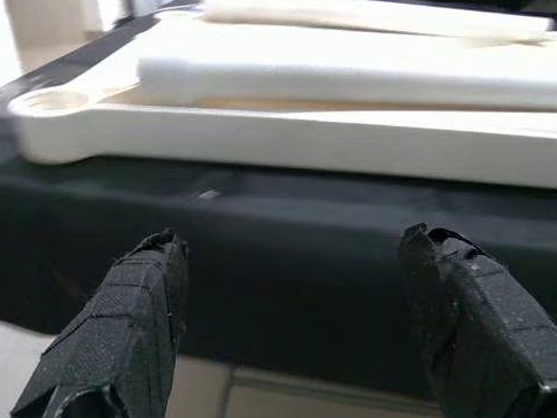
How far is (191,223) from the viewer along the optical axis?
25.7cm

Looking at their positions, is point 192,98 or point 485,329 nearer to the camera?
point 485,329

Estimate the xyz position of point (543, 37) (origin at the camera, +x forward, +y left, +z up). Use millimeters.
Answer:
(543, -304, 198)

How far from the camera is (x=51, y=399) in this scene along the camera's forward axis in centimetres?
5.8

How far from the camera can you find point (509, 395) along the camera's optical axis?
0.066 meters

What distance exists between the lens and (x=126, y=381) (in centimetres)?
6.3

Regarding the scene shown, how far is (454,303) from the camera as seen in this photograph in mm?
80

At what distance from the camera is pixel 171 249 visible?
9.4cm

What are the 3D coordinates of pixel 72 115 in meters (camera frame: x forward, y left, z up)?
(0.279, 0.128, 0.058)

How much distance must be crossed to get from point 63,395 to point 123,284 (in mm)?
23

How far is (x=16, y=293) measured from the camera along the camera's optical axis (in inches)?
11.52

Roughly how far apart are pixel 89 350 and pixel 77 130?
0.252 meters

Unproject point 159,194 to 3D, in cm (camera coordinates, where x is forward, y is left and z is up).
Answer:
(26.2, 6.9, 0.8)

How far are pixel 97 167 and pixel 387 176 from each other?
0.599 feet

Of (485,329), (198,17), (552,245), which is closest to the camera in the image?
(485,329)

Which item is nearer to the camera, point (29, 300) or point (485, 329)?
point (485, 329)

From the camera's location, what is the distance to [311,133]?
282 millimetres

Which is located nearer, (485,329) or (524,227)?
(485,329)

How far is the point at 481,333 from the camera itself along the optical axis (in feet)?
0.235

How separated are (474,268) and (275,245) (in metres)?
0.177

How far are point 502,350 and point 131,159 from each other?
26.3 centimetres

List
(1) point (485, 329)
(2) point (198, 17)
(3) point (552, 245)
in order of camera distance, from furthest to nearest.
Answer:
(2) point (198, 17) → (3) point (552, 245) → (1) point (485, 329)

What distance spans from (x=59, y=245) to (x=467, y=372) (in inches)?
10.06
